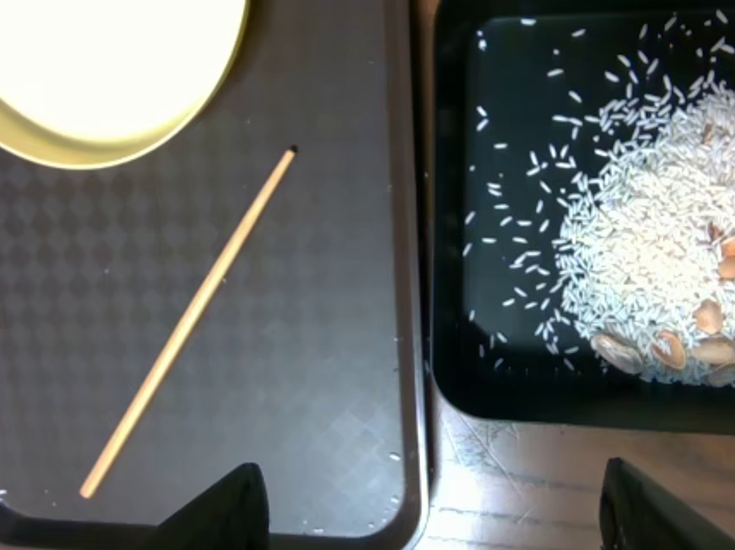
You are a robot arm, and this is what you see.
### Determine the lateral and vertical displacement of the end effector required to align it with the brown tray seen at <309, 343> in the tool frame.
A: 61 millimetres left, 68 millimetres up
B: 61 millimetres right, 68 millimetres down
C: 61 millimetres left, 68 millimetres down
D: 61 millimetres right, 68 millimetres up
C

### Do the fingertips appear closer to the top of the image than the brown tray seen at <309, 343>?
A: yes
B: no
B

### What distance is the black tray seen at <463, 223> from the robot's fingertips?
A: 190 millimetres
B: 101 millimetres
A

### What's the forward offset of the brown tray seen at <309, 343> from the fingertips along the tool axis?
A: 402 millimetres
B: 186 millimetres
B

